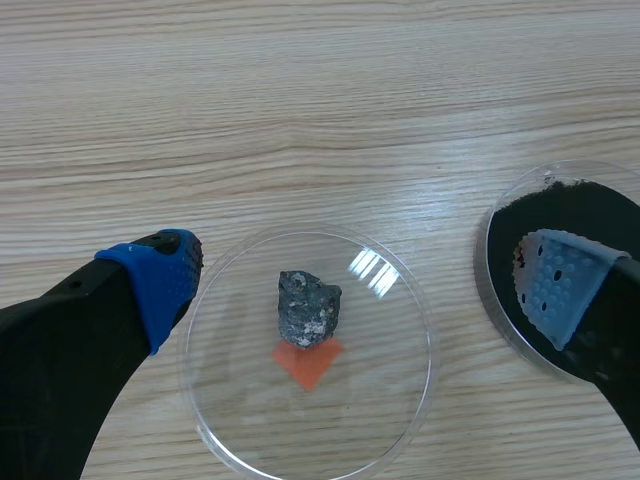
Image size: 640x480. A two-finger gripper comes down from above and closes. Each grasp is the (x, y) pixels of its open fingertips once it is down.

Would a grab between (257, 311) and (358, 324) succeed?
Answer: Yes

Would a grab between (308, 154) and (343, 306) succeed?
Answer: No

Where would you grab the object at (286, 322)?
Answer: [[252, 315], [367, 314]]

